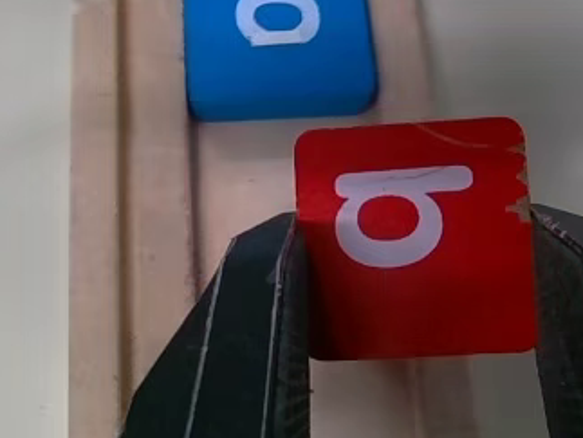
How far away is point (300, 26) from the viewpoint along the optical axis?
0.135 metres

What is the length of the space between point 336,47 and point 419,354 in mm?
65

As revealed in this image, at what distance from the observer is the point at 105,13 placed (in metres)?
0.143

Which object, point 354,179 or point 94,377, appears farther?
point 94,377

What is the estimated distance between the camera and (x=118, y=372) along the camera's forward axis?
0.126 meters

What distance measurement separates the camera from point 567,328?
0.078m

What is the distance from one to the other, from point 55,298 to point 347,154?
0.064 metres

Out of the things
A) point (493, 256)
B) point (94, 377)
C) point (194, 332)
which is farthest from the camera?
point (94, 377)

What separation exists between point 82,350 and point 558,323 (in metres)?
0.082

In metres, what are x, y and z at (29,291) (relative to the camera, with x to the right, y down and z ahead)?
(-0.047, 0.013, 0.132)

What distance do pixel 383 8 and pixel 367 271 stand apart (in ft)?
0.249

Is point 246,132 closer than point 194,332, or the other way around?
point 194,332

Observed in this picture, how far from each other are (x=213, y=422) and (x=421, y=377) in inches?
2.74

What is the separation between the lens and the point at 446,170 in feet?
0.313

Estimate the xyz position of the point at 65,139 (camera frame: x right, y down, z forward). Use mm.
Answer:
(-43, -15, 139)

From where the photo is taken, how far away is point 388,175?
9.6cm

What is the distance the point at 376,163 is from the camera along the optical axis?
0.097 metres

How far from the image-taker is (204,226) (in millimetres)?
132

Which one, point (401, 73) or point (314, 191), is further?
point (401, 73)

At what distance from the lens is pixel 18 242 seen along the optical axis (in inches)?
5.28

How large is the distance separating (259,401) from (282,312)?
0.011 metres

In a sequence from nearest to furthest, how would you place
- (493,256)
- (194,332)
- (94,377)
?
1. (194,332)
2. (493,256)
3. (94,377)

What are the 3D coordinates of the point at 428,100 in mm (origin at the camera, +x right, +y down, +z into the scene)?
(28, -24, 143)
